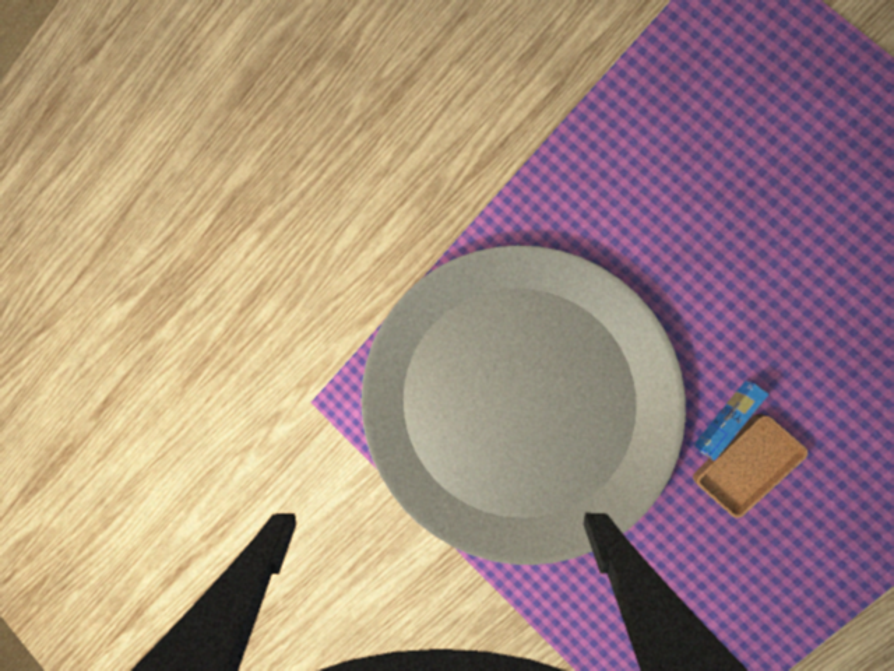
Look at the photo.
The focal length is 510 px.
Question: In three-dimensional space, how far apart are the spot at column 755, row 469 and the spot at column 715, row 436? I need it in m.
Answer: about 0.051 m

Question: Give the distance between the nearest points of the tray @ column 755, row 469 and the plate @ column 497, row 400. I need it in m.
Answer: about 0.024 m

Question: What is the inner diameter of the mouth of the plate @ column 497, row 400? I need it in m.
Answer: about 0.265 m

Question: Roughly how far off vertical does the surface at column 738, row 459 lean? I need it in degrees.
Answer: about 90°

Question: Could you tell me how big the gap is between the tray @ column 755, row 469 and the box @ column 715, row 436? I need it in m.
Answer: about 0.004 m

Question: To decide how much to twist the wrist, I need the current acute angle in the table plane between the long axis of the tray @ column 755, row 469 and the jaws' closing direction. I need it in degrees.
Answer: about 48°

